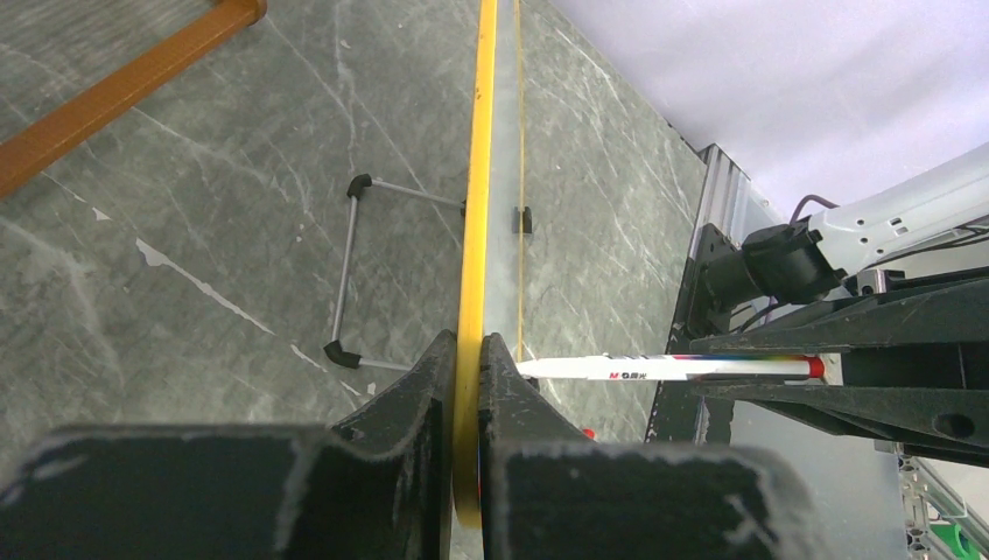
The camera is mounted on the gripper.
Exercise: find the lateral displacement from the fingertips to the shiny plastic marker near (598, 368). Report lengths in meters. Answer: 0.047 meters to the right
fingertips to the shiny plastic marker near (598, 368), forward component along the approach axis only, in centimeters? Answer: 1.9 centimeters
